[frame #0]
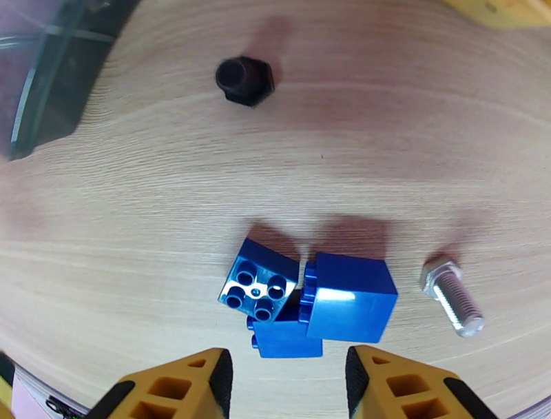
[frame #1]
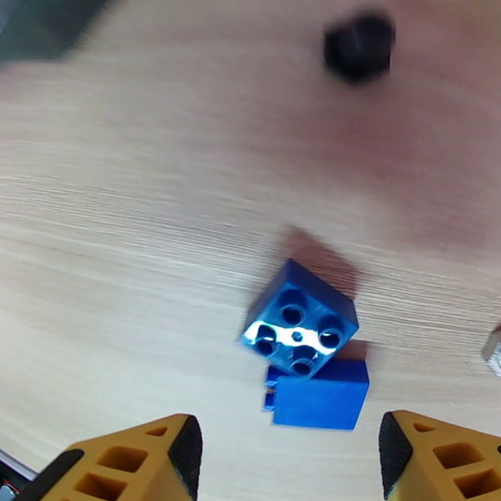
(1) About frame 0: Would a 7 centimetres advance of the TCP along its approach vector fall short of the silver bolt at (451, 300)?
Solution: nope
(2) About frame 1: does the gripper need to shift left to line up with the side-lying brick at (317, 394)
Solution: nope
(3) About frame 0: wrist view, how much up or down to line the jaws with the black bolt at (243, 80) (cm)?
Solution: I'd say 8.5 centimetres up.
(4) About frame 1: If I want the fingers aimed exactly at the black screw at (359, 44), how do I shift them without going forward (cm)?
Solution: Correction is 1.7 centimetres to the right and 9.9 centimetres up.
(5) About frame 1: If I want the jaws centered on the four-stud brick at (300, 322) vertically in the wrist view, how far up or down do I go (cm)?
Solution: 1.3 centimetres up.
